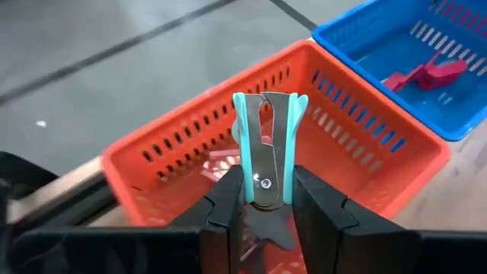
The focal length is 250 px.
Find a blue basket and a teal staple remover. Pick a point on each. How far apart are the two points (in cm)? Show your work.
Blue basket: at (386, 37), depth ≈ 24.0 cm
Teal staple remover: at (266, 158), depth ≈ 10.2 cm
Difference across the image ≈ 16.9 cm
Depth difference = 24.0 - 10.2 = 13.8 cm
Straight-line distance = √(difference across the image² + depth difference²) = √(16.9² + 13.8²) = 21.8 cm
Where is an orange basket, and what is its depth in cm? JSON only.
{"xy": [370, 151], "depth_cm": 16.7}
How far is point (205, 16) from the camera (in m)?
1.333
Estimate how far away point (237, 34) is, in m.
1.260
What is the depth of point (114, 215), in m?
0.164
